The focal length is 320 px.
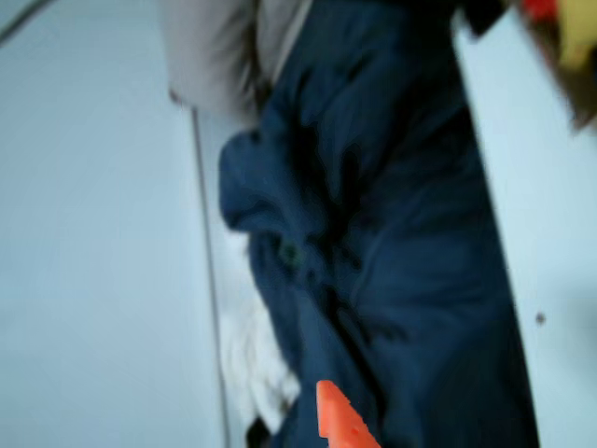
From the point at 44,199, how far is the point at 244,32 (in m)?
0.81

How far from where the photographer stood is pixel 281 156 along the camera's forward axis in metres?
0.51

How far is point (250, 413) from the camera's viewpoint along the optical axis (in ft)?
3.32

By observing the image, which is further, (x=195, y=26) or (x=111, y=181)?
(x=111, y=181)

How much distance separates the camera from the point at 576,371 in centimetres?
23.7

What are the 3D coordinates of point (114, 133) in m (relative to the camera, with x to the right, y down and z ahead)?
(-0.614, -0.318, 1.094)

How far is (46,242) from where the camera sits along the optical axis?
3.350 ft

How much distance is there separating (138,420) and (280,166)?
40.31 inches

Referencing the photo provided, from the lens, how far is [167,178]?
1139 mm

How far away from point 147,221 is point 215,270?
0.937 ft

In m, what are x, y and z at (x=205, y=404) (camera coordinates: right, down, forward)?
(-0.317, 0.614, 1.132)

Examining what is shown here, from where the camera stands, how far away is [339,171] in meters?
0.47

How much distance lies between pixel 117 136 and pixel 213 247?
0.49 m

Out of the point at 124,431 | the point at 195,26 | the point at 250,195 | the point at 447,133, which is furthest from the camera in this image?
the point at 124,431

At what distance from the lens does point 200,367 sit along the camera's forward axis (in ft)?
3.74

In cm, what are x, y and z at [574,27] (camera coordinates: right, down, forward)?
(10.8, -7.9, 12.2)

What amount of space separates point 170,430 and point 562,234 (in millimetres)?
1239

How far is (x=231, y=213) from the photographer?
68.3cm

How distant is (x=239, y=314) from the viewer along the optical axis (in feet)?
3.65

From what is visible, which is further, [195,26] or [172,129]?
[172,129]

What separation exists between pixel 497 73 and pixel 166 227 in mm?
1068

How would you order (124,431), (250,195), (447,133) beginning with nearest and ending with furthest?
(447,133)
(250,195)
(124,431)

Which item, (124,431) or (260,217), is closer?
(260,217)
